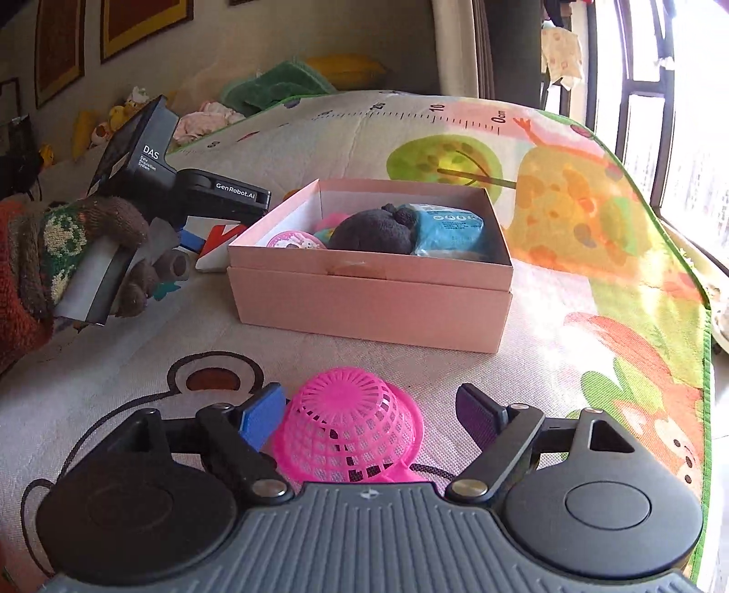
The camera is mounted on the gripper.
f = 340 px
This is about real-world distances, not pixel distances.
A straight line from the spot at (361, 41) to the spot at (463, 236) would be 121.9 centimetres long.
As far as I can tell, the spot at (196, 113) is 79.9 centimetres from the camera.
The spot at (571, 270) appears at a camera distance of 36.1 centimetres.
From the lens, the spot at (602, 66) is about 203.7 centimetres away.
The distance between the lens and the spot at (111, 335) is 25.2 centimetres.
